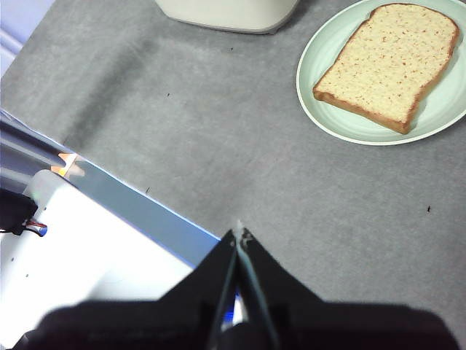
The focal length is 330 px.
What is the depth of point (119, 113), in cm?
54.6
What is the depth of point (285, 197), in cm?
38.2
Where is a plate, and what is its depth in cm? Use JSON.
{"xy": [442, 107], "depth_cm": 34.5}
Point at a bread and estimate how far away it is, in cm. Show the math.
Position in the image: (397, 55)
Endpoints: (349, 38), (431, 87)
Size in pixels = sqrt((431 - 349)^2 + (87 - 38)^2) = 96 px
Physical size ≈ 10.9 cm
Depth = focal length * physical size / size in pixels = 330 * 10.9 / 96 = 37.5 cm
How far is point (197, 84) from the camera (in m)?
0.499
